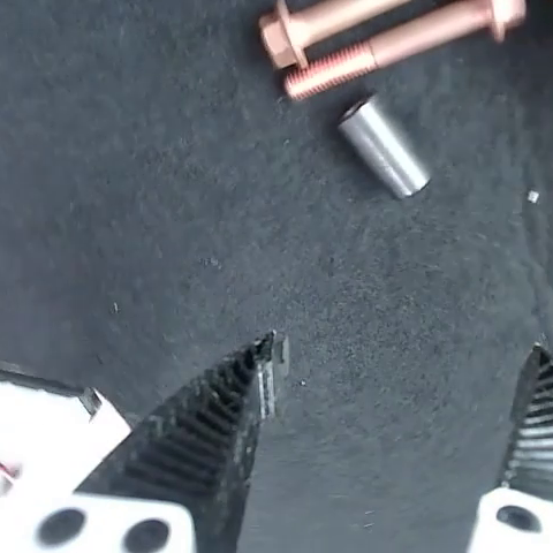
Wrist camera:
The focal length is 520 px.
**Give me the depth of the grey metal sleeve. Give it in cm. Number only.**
19.3

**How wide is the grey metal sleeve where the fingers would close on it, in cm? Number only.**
1.7

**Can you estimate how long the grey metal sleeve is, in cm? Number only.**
4.1

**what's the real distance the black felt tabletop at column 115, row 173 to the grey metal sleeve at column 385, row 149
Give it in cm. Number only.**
10.3

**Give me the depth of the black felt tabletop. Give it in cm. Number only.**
20.1

